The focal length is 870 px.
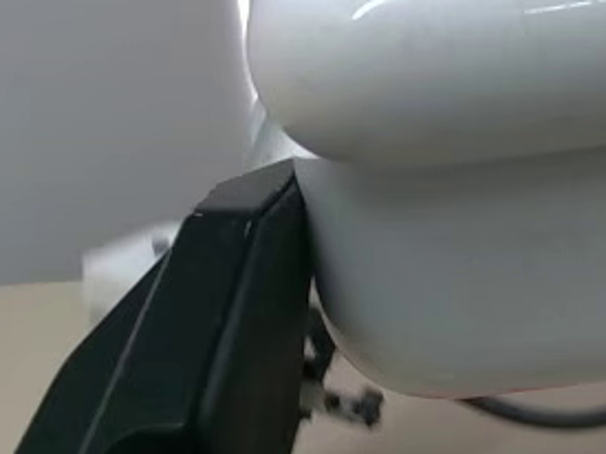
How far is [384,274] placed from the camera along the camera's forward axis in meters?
0.092

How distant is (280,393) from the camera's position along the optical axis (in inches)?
3.41

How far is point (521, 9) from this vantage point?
0.234ft

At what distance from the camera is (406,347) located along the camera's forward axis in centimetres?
9.5

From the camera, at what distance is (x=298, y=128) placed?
3.10 inches

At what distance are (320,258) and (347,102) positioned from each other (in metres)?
0.024

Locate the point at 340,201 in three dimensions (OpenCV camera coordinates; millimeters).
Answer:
(4, -3, 89)

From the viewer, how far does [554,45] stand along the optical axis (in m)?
0.071

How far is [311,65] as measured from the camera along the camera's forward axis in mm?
75

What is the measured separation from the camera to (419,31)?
0.073m

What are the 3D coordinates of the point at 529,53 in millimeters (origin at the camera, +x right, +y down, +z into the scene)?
(19, -15, 72)

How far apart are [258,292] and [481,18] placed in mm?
31

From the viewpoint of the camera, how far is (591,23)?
0.229 feet

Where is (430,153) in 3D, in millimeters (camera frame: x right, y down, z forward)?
(12, -7, 79)
